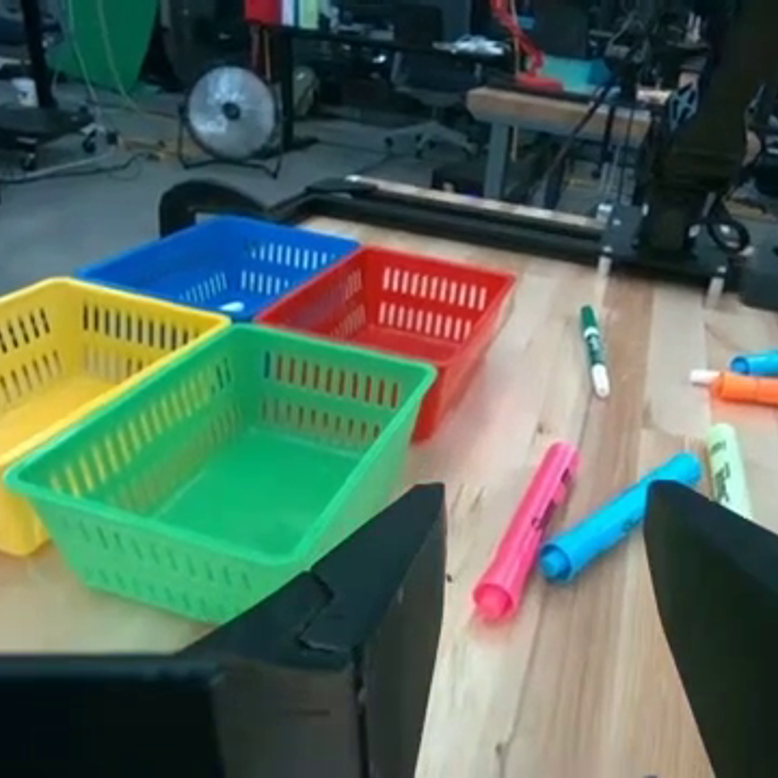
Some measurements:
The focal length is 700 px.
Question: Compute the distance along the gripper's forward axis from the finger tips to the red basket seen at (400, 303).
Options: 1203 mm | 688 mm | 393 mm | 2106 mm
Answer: 393 mm

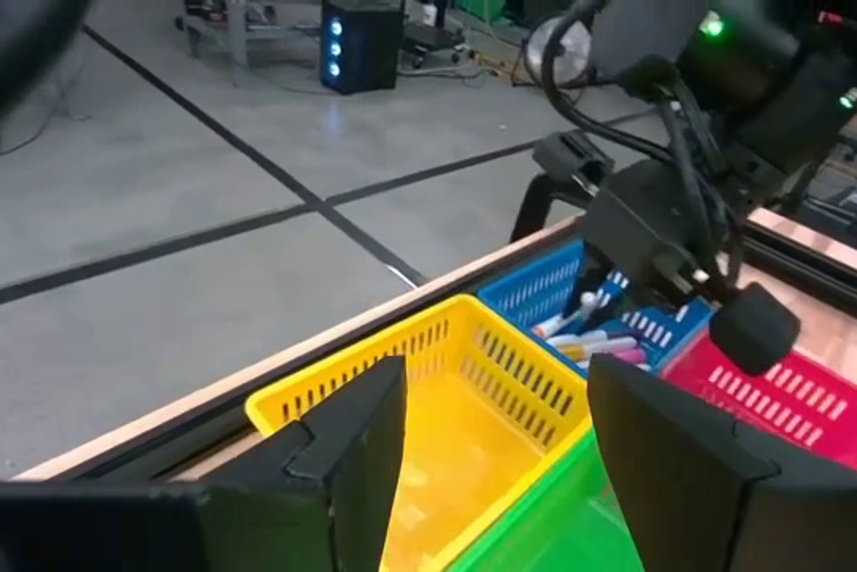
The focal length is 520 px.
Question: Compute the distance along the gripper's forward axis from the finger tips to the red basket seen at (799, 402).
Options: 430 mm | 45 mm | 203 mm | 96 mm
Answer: 203 mm

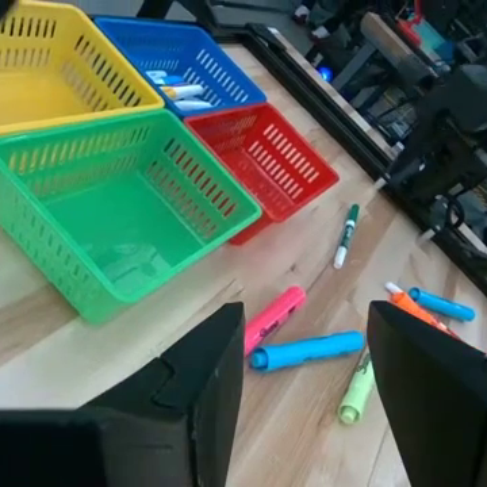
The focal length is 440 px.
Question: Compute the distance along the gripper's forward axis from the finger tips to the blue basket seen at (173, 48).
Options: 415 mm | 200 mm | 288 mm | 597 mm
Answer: 415 mm

